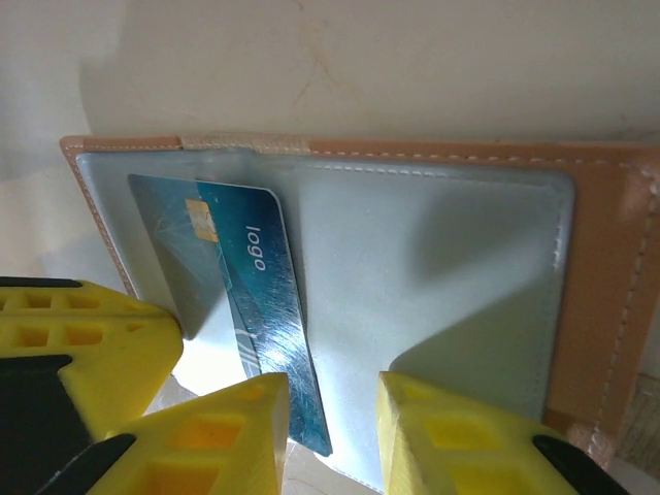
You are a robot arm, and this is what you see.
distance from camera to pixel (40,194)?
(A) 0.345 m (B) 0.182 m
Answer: (B) 0.182 m
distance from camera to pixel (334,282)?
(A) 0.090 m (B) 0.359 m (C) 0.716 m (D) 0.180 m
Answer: (A) 0.090 m
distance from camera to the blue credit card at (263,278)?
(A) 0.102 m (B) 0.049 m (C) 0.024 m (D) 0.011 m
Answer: (A) 0.102 m
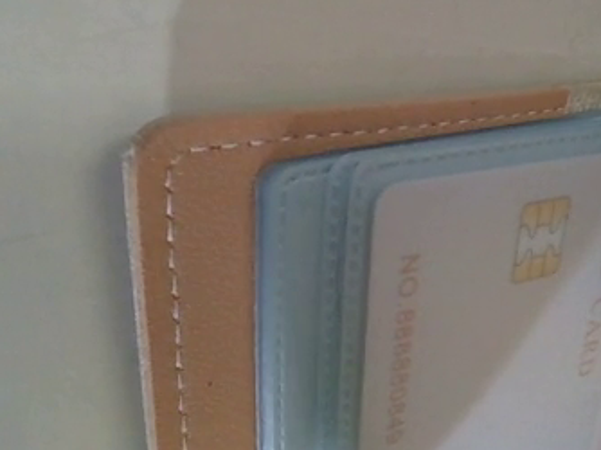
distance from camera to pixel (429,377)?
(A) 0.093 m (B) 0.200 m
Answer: (A) 0.093 m
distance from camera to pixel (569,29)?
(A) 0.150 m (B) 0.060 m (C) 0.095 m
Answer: (C) 0.095 m
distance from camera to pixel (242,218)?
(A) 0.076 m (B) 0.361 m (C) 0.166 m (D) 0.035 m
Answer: (A) 0.076 m
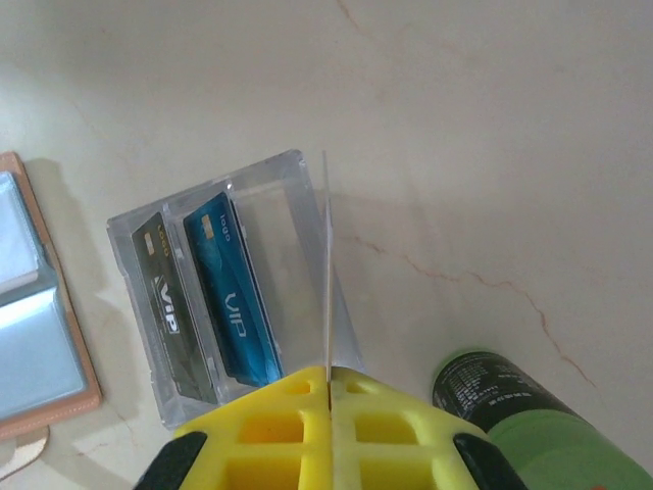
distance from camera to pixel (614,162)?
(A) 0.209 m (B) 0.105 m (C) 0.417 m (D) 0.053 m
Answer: (A) 0.209 m
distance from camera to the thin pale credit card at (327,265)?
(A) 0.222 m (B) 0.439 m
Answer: (A) 0.222 m
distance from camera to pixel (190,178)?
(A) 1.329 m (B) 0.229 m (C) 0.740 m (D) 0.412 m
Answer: (B) 0.229 m
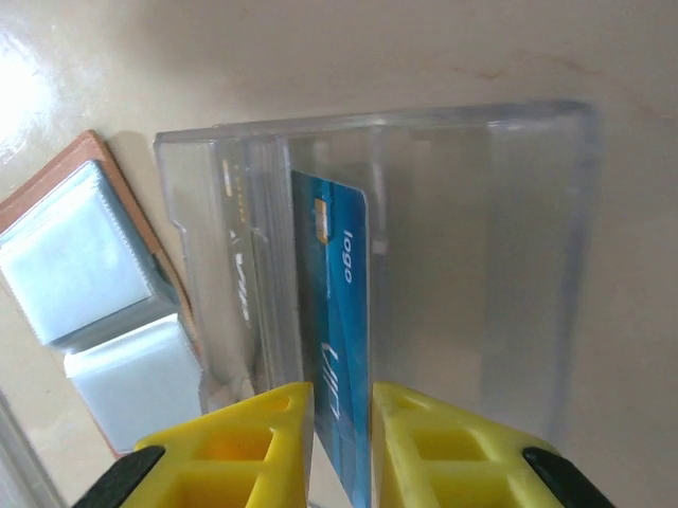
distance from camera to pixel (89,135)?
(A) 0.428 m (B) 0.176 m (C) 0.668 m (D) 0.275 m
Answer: (B) 0.176 m
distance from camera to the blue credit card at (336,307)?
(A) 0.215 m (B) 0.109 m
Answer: (B) 0.109 m
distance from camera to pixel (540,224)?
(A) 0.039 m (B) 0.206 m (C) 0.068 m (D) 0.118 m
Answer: (D) 0.118 m
